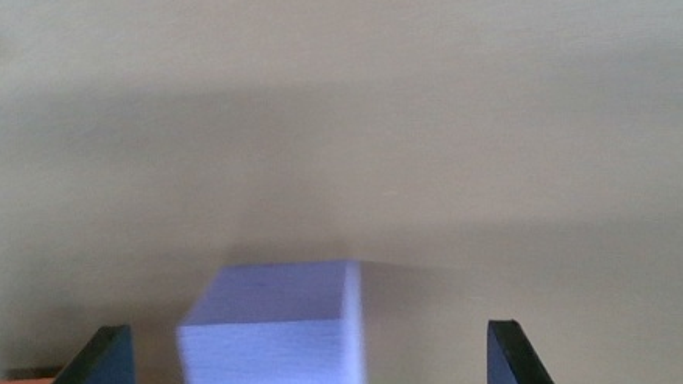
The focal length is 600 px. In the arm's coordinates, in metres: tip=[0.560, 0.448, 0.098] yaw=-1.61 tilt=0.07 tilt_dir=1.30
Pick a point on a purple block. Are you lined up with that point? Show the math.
Purple block: pixel (273, 338)
Spot straight below the gripper: (338, 228)
Offset right in the image: about -0.018 m
Offset up in the image: about -0.022 m
Image right, in the arm's axes = (cos(yaw), sin(yaw)) = (cos(-1.61), sin(-1.61)) = (-0.039, -0.999)
Image up, in the arm's axes = (-sin(yaw), cos(yaw)) = (0.999, -0.039)
Move = offset right * image right + offset up * image up = -0.018 * (-0.039, -0.999) + (-0.022) * (0.999, -0.039) = (-0.021, 0.019) m
Target = tip + move = (0.560, 0.448) + (-0.021, 0.019) = (0.539, 0.467) m
Length of the move = sqrt((-0.021)^2 + 0.019^2) = 0.028 m
Lined up (within 0.02 m)? 0.028 >= 0.02, so no
